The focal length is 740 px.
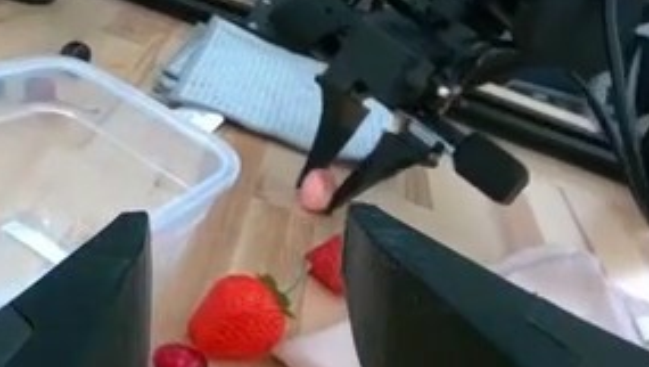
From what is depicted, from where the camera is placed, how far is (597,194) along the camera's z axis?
2.469ft

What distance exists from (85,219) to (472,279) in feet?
1.063

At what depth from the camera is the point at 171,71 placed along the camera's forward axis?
23.10 inches

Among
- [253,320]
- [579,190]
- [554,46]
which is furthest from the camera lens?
[579,190]

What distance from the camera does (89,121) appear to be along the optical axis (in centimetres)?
35.8

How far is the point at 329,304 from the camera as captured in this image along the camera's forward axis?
0.421 m

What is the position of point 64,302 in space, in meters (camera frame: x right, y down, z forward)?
(-0.026, 0.012, 0.072)

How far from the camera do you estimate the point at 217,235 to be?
43.1cm

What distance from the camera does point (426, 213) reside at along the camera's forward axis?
0.568 metres

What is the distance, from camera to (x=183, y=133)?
339 mm

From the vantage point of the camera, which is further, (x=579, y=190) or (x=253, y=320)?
(x=579, y=190)

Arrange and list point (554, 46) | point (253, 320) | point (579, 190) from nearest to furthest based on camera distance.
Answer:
point (253, 320)
point (554, 46)
point (579, 190)

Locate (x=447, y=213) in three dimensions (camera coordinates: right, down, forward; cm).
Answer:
(8.8, 2.1, 58.3)

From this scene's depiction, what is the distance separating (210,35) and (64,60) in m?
0.336

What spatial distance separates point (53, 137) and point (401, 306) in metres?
0.314

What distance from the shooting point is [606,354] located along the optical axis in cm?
7.0

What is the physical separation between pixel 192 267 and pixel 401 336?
317mm

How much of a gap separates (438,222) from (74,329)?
509 mm

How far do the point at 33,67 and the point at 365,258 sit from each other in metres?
0.274

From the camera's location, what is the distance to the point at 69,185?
1.233 feet

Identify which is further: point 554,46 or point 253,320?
point 554,46

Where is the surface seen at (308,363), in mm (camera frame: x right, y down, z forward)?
(-9, 83, 355)
